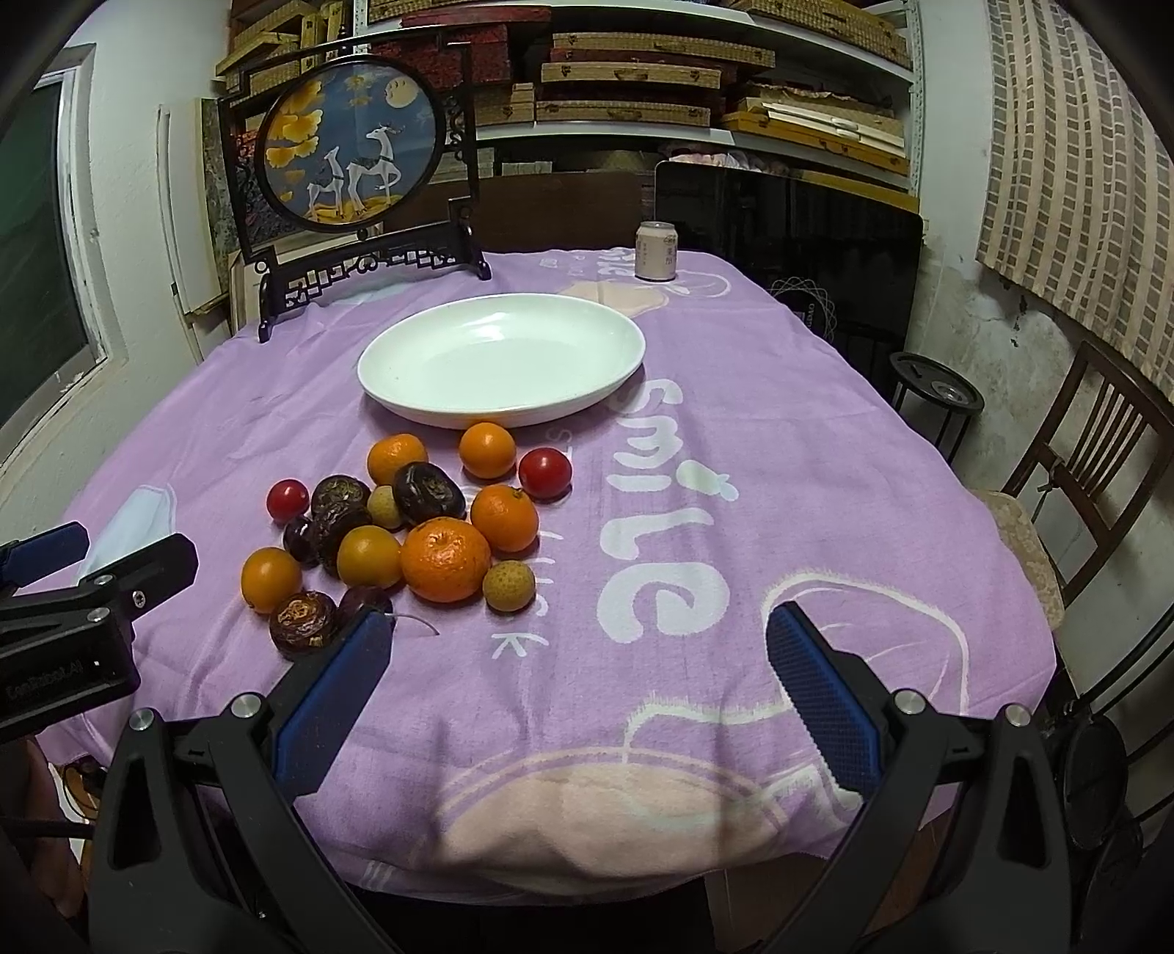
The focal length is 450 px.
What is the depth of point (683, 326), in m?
0.478
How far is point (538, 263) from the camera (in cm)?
71.5
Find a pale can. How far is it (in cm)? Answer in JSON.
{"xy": [655, 252], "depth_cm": 61.0}
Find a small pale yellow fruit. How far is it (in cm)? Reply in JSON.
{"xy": [508, 585], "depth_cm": 20.4}
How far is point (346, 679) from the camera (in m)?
0.079
